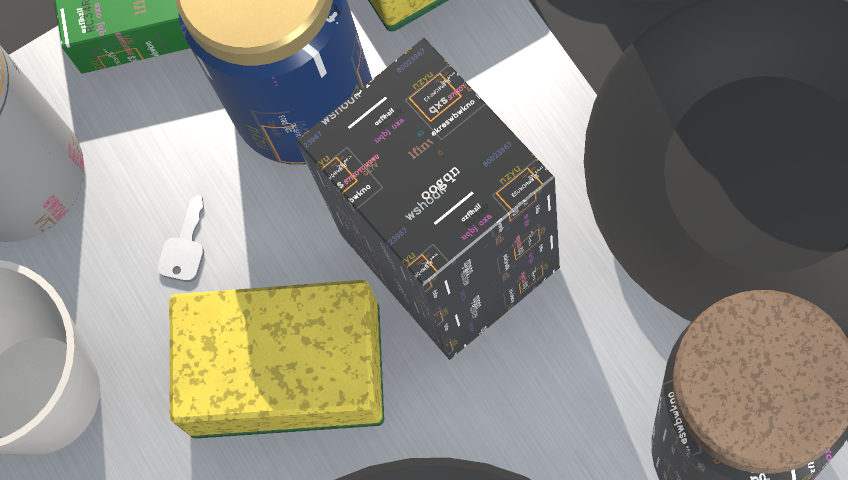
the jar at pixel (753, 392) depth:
0.552 meters
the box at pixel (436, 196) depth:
0.606 meters
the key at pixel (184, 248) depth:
0.736 meters
